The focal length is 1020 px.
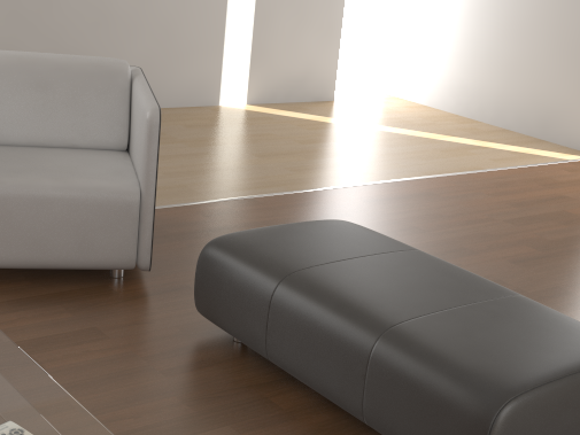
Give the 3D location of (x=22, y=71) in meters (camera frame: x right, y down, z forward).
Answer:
(-1.05, -0.57, 4.01)

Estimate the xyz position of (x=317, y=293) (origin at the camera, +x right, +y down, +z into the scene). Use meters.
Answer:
(0.08, 0.22, 2.90)

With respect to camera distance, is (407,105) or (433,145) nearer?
(433,145)

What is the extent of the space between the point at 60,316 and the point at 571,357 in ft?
5.52

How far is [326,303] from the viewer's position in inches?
112

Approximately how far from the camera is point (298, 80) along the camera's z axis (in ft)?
24.6

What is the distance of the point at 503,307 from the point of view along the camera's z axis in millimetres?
2889

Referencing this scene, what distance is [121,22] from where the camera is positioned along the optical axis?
21.3ft

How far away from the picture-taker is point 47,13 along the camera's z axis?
6166 millimetres

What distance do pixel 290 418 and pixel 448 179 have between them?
121 inches

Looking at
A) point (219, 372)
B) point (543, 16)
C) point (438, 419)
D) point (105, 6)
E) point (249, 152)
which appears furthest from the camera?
point (543, 16)

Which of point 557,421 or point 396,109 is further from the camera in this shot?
point 396,109

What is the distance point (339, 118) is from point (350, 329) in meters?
4.48

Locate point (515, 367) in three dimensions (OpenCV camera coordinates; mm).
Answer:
(557, 372, 2516)

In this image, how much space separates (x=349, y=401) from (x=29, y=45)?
4105 mm

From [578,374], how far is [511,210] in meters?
2.74

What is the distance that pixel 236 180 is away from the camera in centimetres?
526

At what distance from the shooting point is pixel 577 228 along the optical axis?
5.01m

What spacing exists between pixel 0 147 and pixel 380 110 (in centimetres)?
405

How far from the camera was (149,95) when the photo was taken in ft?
12.3

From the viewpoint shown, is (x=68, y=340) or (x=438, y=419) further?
(x=68, y=340)

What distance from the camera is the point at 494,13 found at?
7332 mm

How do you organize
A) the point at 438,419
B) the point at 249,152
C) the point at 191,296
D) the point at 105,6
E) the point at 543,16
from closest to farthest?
the point at 438,419 < the point at 191,296 < the point at 249,152 < the point at 105,6 < the point at 543,16
